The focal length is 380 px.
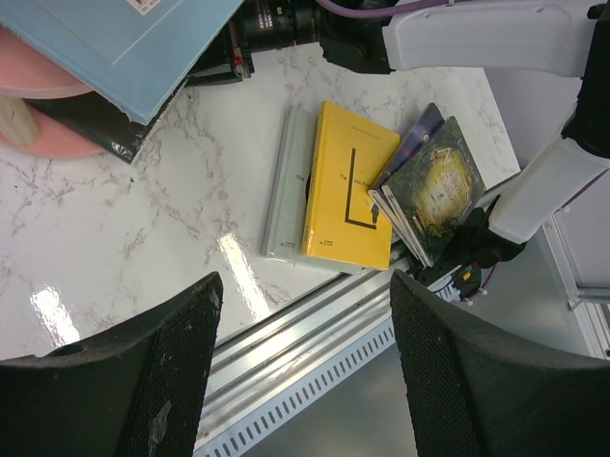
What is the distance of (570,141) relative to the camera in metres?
0.35

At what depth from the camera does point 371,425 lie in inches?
21.66

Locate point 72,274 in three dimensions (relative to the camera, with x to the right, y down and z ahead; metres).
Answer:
(-0.257, 0.051, 0.417)

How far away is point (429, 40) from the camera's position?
0.35 m

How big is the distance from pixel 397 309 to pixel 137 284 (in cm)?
38.7

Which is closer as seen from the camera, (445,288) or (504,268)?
(445,288)

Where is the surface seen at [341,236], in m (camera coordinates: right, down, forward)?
(0.050, 0.011, 0.518)

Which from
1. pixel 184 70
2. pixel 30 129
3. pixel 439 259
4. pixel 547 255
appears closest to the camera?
pixel 184 70

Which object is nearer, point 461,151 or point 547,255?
point 461,151

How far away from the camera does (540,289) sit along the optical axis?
0.75 metres

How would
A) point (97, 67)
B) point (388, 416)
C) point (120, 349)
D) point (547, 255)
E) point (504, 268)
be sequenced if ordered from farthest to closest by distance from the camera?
point (547, 255), point (504, 268), point (388, 416), point (97, 67), point (120, 349)

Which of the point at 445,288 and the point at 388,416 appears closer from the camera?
the point at 388,416

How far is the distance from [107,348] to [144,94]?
21.7cm

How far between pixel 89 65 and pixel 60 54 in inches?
0.62

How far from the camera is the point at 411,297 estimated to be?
0.11 metres

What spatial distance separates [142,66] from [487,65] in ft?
0.95

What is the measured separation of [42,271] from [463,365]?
45.6 cm

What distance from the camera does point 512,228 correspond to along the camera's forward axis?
1.611 feet

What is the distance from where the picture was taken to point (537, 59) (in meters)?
0.31

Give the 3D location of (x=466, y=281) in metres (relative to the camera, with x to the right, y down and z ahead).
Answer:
(0.284, 0.093, 0.659)

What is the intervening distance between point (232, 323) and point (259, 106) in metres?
0.30

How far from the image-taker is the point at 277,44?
43.0 centimetres

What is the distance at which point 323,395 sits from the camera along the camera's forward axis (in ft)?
1.72
